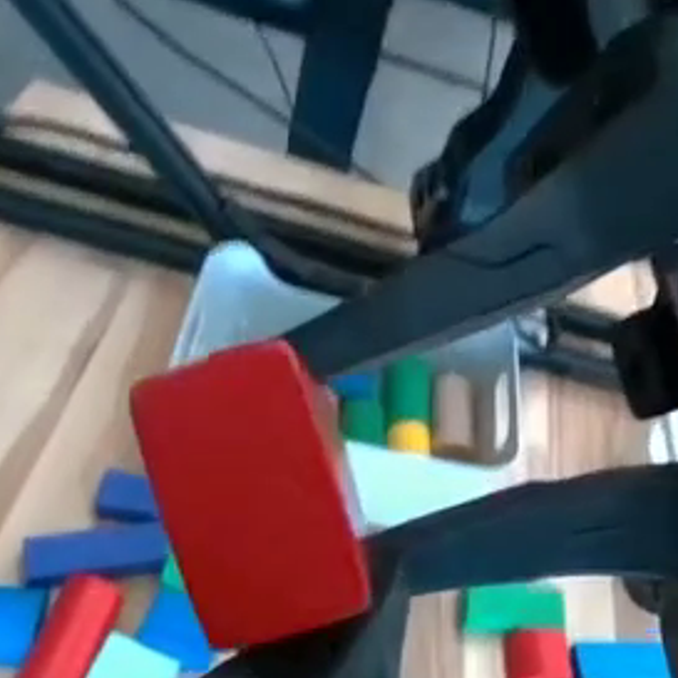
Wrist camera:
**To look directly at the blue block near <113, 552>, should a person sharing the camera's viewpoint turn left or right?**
left

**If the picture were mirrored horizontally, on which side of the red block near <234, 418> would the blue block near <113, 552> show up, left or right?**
right

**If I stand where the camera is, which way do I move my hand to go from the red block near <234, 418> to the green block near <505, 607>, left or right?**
right

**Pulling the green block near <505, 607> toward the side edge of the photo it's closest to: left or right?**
right

